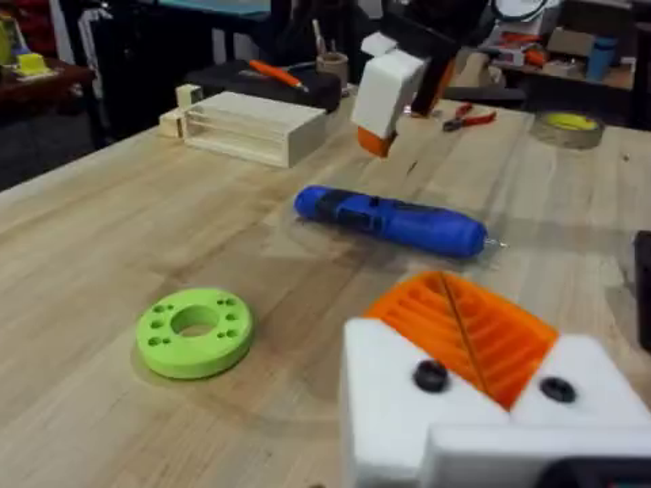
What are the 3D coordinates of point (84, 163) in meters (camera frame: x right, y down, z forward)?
(-0.332, -0.111, 0.680)

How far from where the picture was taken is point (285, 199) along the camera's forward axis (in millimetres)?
604

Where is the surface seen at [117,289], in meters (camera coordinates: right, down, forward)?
(-0.191, 0.042, 0.451)

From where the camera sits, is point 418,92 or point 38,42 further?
point 38,42

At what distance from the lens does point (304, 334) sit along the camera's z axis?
0.41 meters

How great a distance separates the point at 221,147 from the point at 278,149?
95mm

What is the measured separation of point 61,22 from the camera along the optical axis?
11.945 ft

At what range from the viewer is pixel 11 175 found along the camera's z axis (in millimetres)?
2634

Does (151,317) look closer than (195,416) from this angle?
No

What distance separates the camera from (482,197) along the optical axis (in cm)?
62.1

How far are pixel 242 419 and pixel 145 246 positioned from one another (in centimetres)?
25.0

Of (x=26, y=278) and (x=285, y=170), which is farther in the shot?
(x=285, y=170)

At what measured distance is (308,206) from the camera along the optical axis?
1.778 ft

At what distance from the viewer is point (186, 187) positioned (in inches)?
24.66

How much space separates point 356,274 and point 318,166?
0.26 m

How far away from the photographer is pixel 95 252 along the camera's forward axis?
49.9 centimetres

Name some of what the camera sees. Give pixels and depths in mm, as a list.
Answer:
- pale wooden box [252, 125]: 695 mm

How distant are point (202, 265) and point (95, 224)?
0.500 ft
